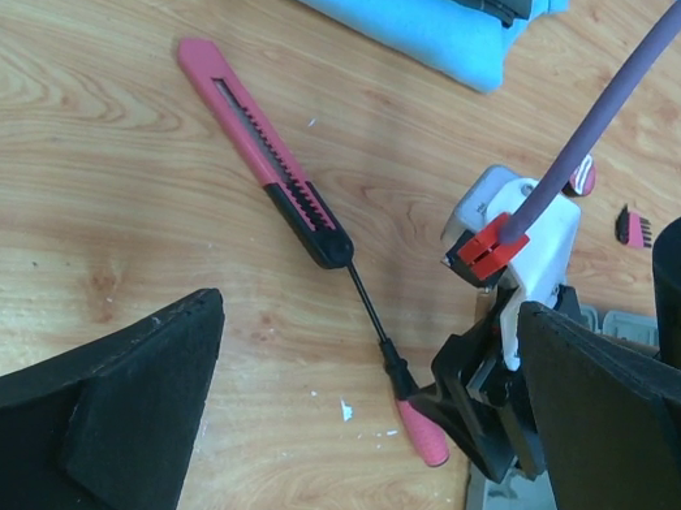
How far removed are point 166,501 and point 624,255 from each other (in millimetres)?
511

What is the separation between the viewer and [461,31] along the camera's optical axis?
0.356m

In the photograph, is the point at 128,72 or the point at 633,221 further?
the point at 633,221

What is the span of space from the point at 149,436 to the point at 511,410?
16.6 cm

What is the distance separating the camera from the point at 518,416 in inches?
8.89

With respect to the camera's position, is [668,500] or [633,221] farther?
[633,221]

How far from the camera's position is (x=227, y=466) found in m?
0.301

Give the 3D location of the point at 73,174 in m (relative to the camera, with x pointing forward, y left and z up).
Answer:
(0.264, 0.136, 0.041)

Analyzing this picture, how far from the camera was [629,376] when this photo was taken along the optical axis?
0.286 feet

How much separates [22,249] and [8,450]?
218 millimetres

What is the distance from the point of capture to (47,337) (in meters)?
0.258

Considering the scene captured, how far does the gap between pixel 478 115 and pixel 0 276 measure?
0.338m

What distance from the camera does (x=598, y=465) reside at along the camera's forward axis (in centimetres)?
9.3

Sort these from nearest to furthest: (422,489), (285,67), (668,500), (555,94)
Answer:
(668,500) < (285,67) < (422,489) < (555,94)

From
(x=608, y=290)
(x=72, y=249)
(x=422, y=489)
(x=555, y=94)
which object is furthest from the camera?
(x=608, y=290)

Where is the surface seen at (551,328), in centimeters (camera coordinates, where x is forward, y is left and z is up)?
(11.9, -5.1, -1.8)

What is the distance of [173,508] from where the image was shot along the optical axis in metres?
0.122

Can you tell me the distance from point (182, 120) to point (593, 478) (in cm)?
26.7

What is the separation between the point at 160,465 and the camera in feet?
0.373

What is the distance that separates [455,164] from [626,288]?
0.256 m

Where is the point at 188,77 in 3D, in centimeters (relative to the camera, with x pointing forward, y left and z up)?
(29.0, 8.6, 10.1)

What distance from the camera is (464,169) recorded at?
15.58 inches
